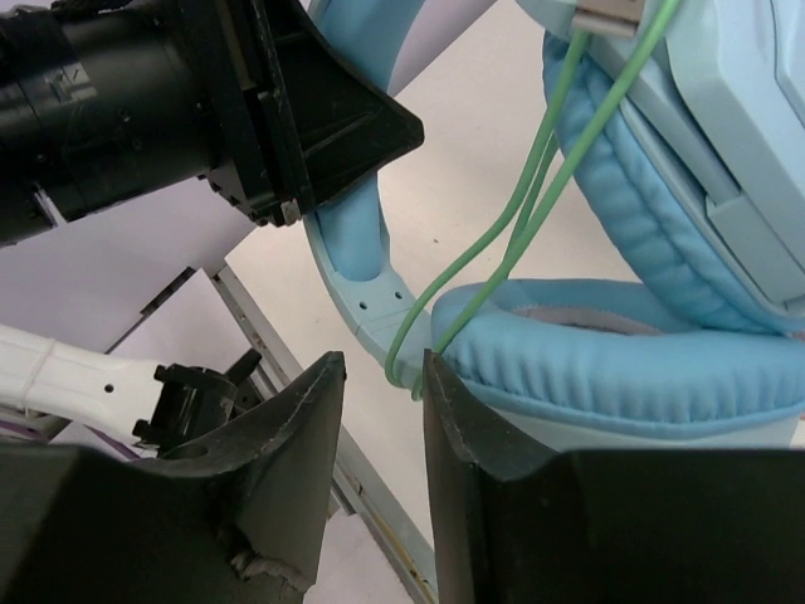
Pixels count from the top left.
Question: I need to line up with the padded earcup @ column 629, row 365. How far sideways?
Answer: Right by 2.2 in.

